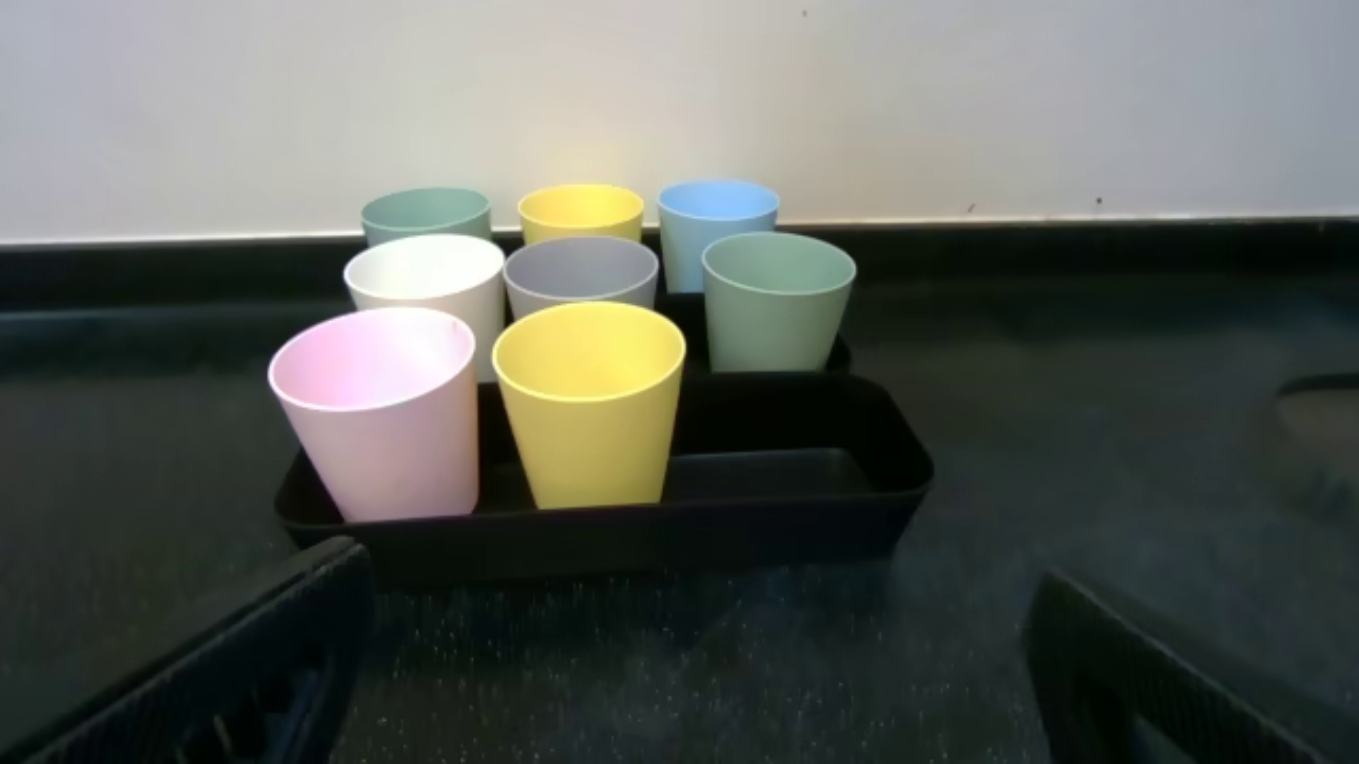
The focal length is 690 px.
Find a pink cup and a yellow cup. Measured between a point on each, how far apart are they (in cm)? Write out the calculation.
Pink cup: at (370, 374), depth ~ 28.9 cm
Yellow cup: at (587, 357), depth ~ 29.5 cm
Offset in the image plane ~ 9.1 cm
Depth offset = 29.5 - 28.9 = 0.6 cm
Straight-line distance = sqrt(offset in the image plane**2 + depth offset**2) = sqrt(9.1**2 + 0.6**2) = 9.1 cm
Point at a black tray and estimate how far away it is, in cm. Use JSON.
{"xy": [799, 474], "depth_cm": 33.9}
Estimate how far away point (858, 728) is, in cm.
22.8
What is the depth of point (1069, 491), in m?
0.33
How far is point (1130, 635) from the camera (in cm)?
7.0
